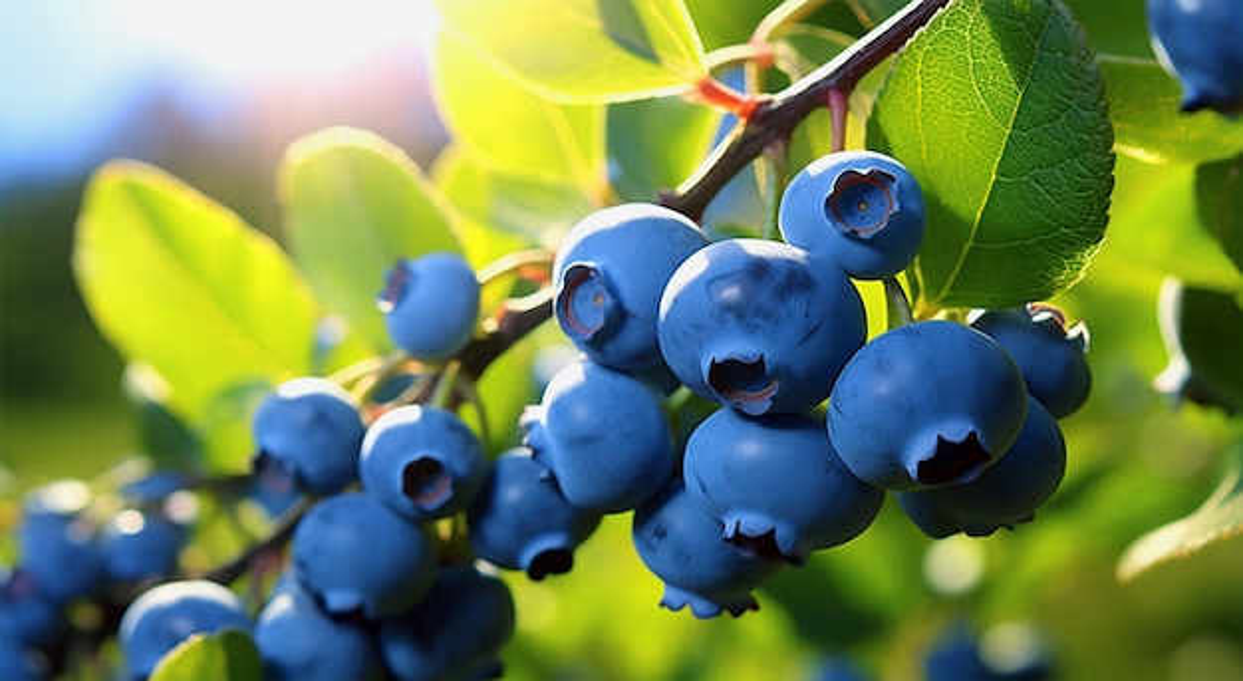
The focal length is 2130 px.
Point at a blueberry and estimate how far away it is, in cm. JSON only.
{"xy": [759, 324], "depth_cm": 16.4}
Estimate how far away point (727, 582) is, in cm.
18.2
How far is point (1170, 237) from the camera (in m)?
0.229
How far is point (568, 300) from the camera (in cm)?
17.9
